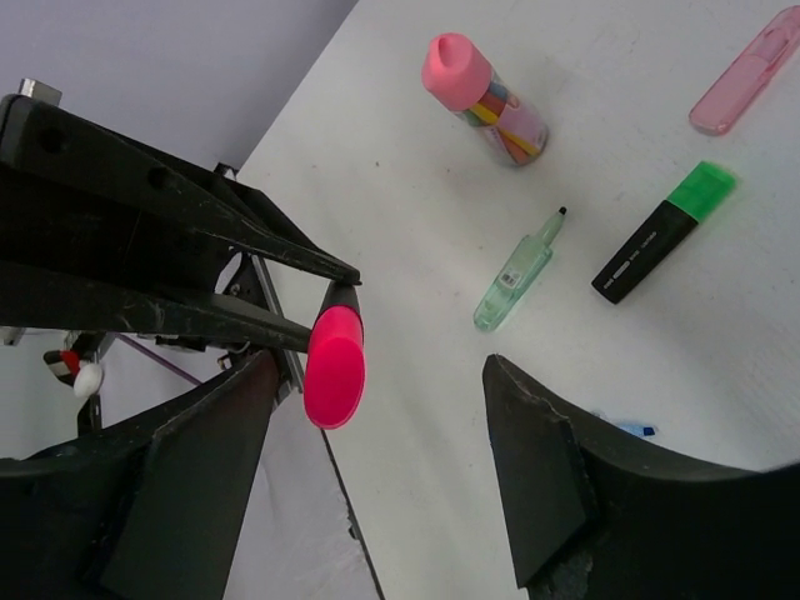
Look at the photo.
Does the cap measure less than 2.6 centimetres from side to side?
Yes.
What's the depth of the cap in this frame, in centimetres? Round it.
Around 13 centimetres.
